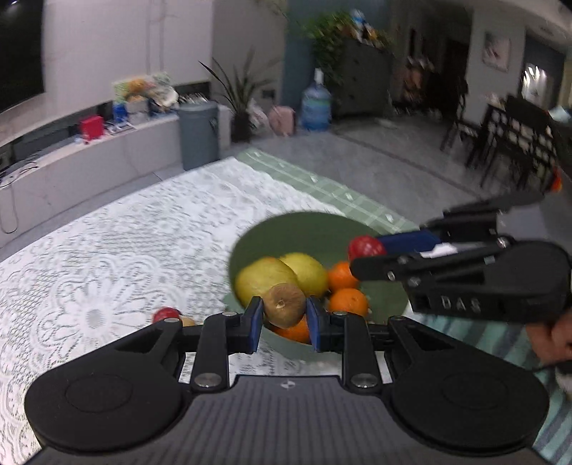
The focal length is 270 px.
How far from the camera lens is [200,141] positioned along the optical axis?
1.41 meters

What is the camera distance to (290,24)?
6.015 ft

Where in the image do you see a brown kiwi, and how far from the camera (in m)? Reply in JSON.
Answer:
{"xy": [285, 304], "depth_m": 0.144}

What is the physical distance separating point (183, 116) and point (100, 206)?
68.3cm

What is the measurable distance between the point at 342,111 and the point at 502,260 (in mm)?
2847

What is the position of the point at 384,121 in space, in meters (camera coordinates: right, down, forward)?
(1.250, -1.499, 3.029)

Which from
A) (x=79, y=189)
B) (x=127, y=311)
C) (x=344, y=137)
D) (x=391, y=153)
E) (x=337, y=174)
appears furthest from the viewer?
(x=344, y=137)

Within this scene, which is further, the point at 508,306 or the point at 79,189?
the point at 79,189

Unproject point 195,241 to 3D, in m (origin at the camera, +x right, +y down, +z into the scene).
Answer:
(-0.146, 0.004, 0.406)

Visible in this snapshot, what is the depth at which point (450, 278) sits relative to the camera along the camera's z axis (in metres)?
0.11

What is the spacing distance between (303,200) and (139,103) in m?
1.44

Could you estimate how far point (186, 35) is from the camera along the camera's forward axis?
4.387ft

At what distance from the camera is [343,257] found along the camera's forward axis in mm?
358

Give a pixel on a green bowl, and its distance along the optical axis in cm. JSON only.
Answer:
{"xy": [311, 233], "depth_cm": 35.5}

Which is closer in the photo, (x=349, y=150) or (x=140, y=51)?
(x=140, y=51)

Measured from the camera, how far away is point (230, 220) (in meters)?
0.46

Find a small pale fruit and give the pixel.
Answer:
(187, 321)

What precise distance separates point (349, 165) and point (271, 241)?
1.56 m

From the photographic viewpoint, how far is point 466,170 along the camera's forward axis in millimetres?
2066

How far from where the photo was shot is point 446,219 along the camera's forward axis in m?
0.17
